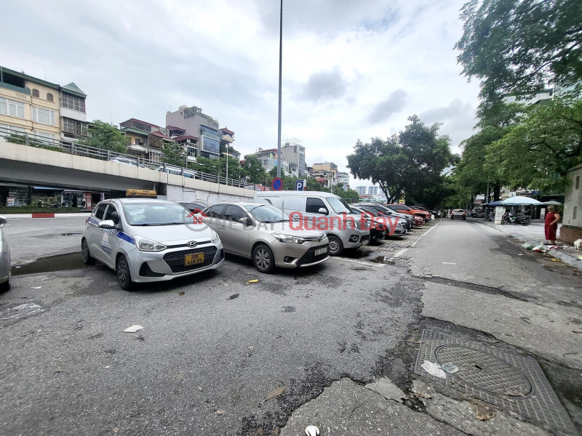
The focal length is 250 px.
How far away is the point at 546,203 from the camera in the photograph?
85.5 ft

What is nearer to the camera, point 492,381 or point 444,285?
point 492,381

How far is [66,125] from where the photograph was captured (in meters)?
30.2

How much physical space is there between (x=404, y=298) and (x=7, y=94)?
133ft

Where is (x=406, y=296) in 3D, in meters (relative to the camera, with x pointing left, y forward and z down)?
(-1.96, 4.28, 1.33)

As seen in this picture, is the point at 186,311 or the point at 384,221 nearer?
the point at 186,311

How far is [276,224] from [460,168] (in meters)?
31.3

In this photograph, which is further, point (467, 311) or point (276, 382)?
point (467, 311)

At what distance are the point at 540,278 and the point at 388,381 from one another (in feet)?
18.2

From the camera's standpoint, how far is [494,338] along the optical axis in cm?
294

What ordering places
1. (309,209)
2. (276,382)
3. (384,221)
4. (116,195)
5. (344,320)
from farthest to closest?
(116,195)
(384,221)
(309,209)
(344,320)
(276,382)

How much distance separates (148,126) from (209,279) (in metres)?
49.1

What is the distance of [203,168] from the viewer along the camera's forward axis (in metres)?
35.2

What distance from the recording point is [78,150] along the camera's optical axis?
1892 centimetres

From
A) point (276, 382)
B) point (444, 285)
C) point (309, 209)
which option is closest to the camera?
point (276, 382)

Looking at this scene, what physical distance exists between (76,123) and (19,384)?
4005cm

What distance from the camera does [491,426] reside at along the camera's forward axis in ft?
5.78

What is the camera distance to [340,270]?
5.80 metres

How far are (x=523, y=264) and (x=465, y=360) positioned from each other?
6.15m

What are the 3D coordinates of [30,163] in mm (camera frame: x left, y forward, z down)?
(17479, 16891, -3681)

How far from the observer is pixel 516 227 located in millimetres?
17656

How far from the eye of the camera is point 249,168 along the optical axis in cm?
4025

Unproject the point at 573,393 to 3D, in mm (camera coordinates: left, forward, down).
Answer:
(-2346, 2092, 1458)
